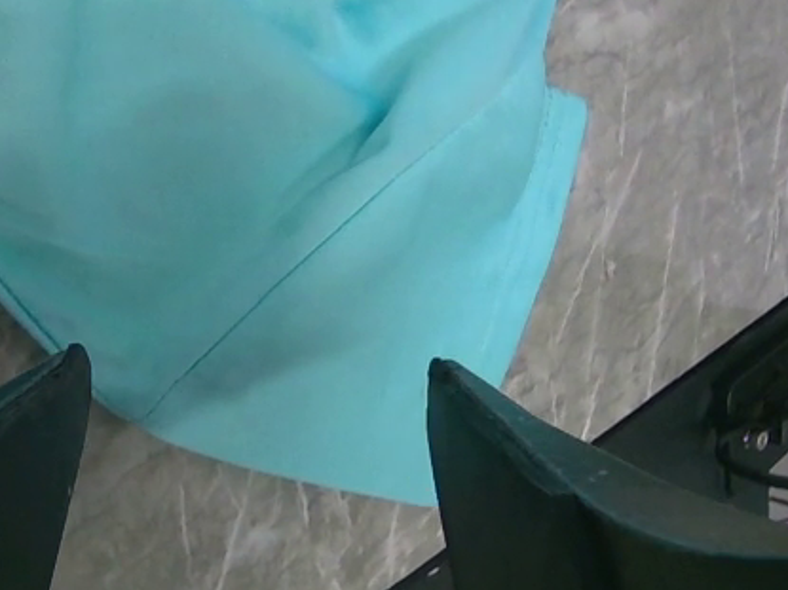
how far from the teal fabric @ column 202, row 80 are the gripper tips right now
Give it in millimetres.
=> It measures 79 millimetres.
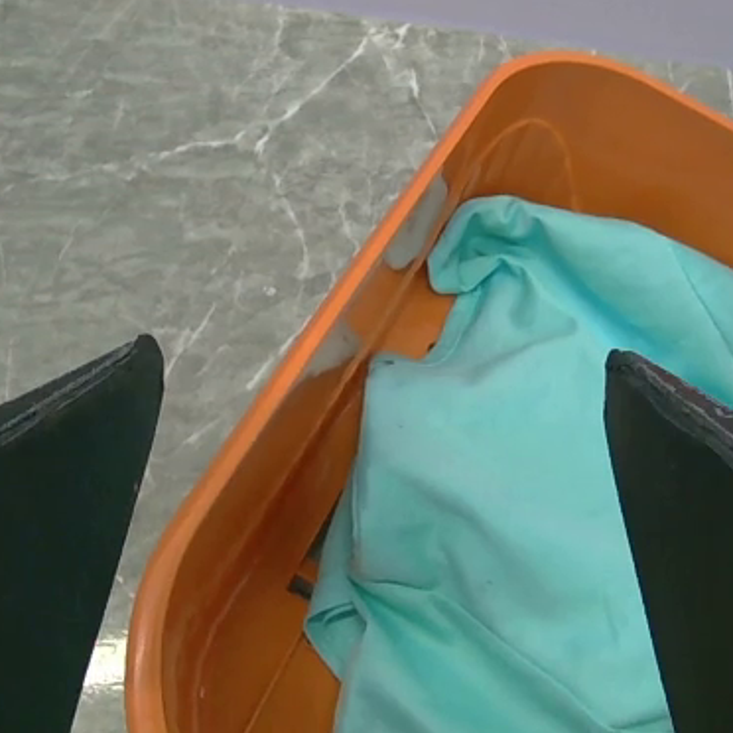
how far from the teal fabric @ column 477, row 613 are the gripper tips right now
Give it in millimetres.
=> It measures 220 millimetres.
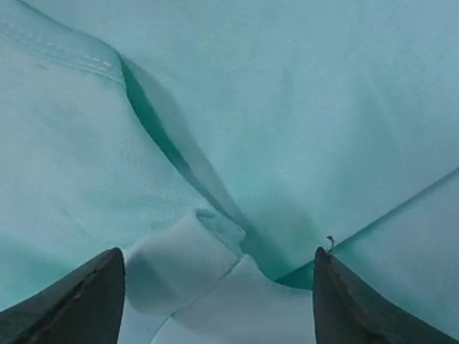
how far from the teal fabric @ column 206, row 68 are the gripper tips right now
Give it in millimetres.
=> It measures 70 millimetres.
